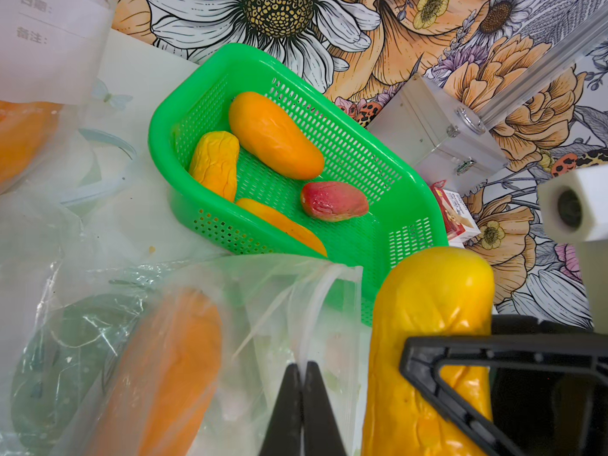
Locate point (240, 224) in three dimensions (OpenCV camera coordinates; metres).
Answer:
(-0.052, -0.003, 0.239)

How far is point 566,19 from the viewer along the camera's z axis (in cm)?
54.7

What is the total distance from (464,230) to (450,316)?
0.556 m

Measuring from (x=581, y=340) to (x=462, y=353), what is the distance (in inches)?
1.71

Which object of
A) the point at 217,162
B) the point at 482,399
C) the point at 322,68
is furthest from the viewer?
the point at 322,68

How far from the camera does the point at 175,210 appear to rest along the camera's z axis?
0.298 metres

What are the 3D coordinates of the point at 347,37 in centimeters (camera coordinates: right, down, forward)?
(7.3, -29.8, 47.3)

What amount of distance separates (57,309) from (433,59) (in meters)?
0.659

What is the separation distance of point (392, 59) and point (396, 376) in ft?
1.807

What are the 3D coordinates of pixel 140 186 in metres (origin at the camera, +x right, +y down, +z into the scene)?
(-0.171, -0.041, 0.303)

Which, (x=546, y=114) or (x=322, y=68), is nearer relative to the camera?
(x=322, y=68)

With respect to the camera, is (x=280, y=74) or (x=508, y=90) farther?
(x=508, y=90)

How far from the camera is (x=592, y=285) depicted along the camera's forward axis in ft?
0.472

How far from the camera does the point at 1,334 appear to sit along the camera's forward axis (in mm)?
199

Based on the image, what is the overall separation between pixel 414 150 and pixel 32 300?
56.9 centimetres

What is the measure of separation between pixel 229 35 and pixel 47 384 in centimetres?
43.9

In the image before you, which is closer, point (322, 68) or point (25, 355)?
point (25, 355)

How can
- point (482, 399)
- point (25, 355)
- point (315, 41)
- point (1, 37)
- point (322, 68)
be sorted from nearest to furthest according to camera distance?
point (482, 399) < point (1, 37) < point (25, 355) < point (315, 41) < point (322, 68)

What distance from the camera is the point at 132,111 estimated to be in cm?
34.2

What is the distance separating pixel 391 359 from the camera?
13.3 centimetres

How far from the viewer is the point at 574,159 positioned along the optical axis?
0.584m

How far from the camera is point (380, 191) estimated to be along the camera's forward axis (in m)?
0.477

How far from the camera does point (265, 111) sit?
371 millimetres
